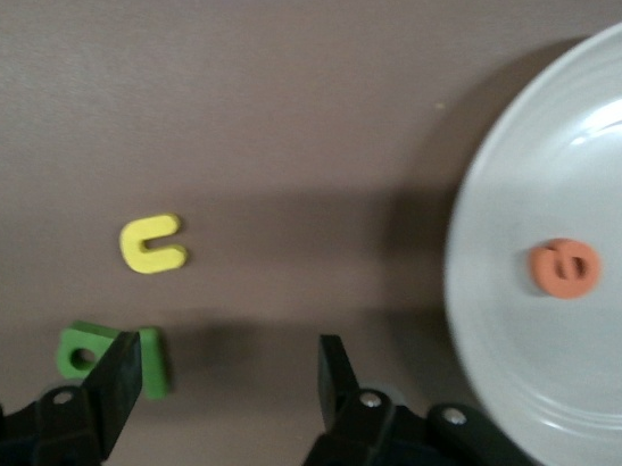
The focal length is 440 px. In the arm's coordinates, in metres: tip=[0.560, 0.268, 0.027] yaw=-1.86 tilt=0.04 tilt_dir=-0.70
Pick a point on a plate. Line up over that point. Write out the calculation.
Plate: pixel (539, 352)
Spot straight below the gripper: (235, 323)
Error right in the picture ≈ 0.135 m
Error up in the picture ≈ -0.014 m
Picture right, in the arm's axes = (cos(yaw), sin(yaw)) = (cos(-1.86), sin(-1.86)) = (-0.285, -0.958)
Picture up, in the arm's axes = (-sin(yaw), cos(yaw)) = (0.958, -0.285)
Move = error right · picture right + error up · picture up = 0.135 · (-0.285, -0.958) + (-0.014) · (0.958, -0.285) = (-0.052, -0.125) m
New position = tip + move = (0.560, 0.268) + (-0.052, -0.125) = (0.508, 0.143) m
Distance to move = √((-0.052)² + (-0.125)²) = 0.135 m
Lined up before moving (within 0.02 m)? 0.135 ≥ 0.02, so no
